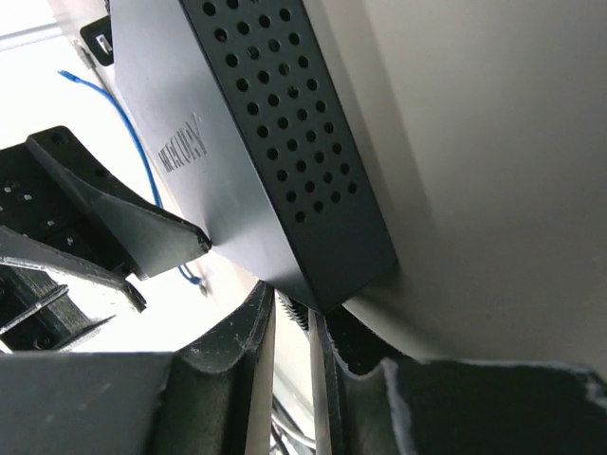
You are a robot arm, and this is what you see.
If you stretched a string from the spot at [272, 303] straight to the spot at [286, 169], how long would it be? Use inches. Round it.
2 inches
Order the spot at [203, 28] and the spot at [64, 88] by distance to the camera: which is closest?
The spot at [203, 28]
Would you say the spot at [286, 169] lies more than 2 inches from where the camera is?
Yes
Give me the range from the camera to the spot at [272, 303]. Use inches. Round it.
5 inches
